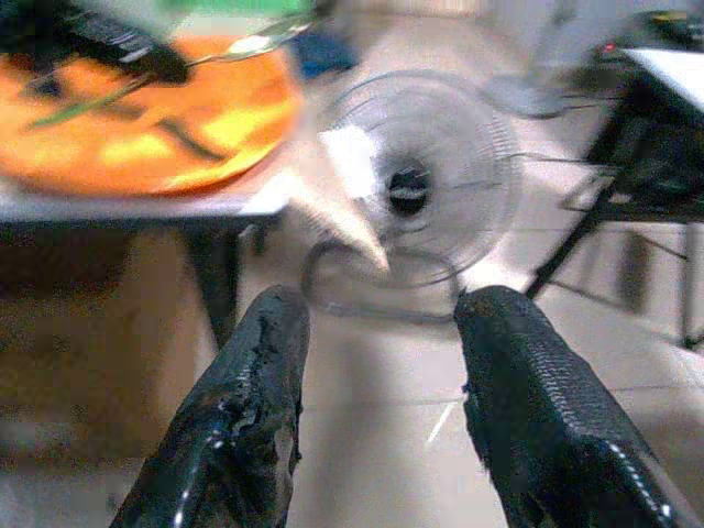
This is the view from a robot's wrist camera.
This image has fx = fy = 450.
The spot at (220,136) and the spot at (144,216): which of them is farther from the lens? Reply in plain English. The spot at (220,136) is the farther one.
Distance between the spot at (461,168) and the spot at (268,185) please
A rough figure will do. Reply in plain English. Best guess: 632 mm.
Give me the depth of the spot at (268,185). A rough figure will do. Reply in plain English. It's about 306 mm away.
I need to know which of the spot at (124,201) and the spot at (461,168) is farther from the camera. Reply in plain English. The spot at (461,168) is more distant.
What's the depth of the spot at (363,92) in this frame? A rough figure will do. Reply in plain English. Maybe 871 mm.
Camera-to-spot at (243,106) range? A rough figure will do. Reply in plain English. About 353 mm from the camera.
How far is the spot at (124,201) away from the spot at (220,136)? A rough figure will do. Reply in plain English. I get 85 mm.
